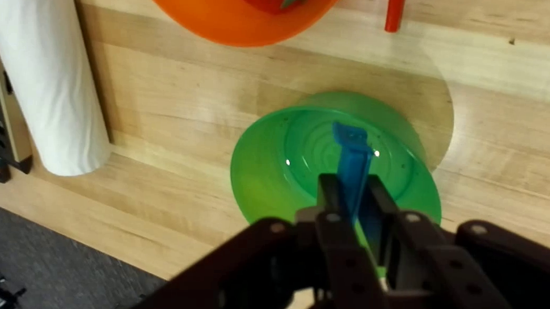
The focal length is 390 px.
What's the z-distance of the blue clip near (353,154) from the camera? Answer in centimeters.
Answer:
Relative to the camera, the blue clip near (353,154) sits at a depth of 14.9 centimeters.
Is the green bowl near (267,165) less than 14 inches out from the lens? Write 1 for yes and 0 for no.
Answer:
1
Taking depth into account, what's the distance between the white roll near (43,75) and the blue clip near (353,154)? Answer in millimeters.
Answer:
From the white roll near (43,75) to the blue clip near (353,154) it is 249 millimeters.
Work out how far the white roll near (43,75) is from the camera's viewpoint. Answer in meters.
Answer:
The distance from the camera to the white roll near (43,75) is 0.286 meters.
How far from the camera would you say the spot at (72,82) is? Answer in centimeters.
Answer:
The spot at (72,82) is at a depth of 29.6 centimeters.
